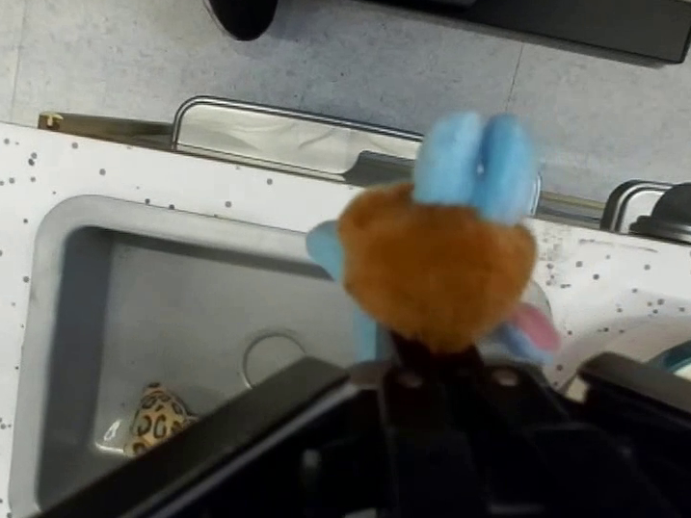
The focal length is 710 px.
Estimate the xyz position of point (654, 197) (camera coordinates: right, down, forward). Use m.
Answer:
(0.200, -0.040, 0.471)

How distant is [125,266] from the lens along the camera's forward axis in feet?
1.337

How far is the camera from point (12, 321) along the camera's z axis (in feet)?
1.122

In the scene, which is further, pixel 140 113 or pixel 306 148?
pixel 140 113

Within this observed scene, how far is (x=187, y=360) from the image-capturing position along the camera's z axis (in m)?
0.419

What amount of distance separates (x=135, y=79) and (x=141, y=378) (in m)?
0.561

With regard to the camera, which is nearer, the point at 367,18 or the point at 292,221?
the point at 292,221

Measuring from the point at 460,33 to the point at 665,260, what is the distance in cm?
60.1

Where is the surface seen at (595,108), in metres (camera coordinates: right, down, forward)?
(0.309, -0.188, 0.902)

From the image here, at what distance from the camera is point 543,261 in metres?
0.345

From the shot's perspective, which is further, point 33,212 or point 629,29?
point 629,29

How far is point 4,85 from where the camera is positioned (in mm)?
869

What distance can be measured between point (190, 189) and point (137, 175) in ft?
0.085

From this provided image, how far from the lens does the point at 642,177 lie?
36.13 inches

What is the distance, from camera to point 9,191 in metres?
0.330

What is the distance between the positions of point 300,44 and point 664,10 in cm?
43.0

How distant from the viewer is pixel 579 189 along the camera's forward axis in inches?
36.15
